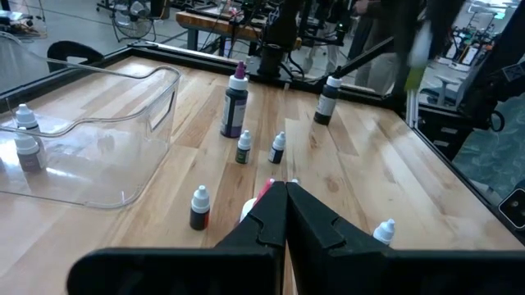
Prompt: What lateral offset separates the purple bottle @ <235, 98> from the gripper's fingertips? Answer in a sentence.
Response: The TCP must translate sideways to align with the purple bottle @ <235, 98>, by 5.5cm to the left.

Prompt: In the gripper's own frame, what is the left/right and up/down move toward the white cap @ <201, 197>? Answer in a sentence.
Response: To center the white cap @ <201, 197> on the tool axis, the gripper moves 7.0cm to the left and 7.1cm down.

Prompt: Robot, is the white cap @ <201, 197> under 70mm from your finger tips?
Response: No

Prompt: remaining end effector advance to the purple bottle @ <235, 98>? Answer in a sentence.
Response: The fingertips would draw even with the purple bottle @ <235, 98> after a forward move of 30.5cm.

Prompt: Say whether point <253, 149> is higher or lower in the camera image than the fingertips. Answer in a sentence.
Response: Point <253, 149> is higher in the camera image.

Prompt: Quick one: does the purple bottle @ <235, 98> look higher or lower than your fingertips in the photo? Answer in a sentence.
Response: The purple bottle @ <235, 98> is higher in the photo.

